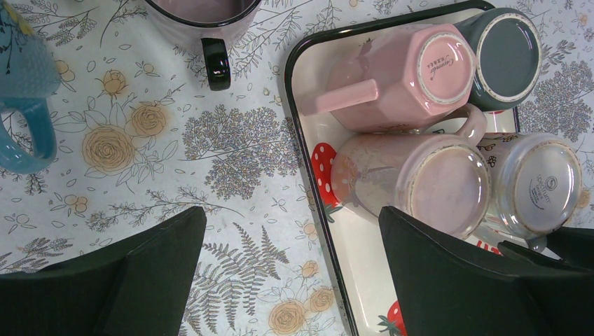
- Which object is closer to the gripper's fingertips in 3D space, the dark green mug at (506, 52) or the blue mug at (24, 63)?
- the blue mug
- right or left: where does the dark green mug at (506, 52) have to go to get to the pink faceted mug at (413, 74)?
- left
